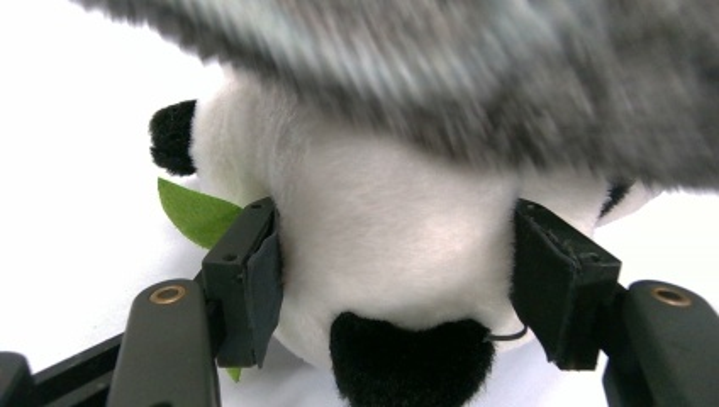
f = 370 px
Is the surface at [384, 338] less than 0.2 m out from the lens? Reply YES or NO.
YES.

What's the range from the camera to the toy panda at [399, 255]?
97 mm.

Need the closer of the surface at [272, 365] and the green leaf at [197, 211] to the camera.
The green leaf at [197, 211].

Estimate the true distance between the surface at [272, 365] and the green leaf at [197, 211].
68 mm.

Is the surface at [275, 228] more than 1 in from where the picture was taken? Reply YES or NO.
YES.

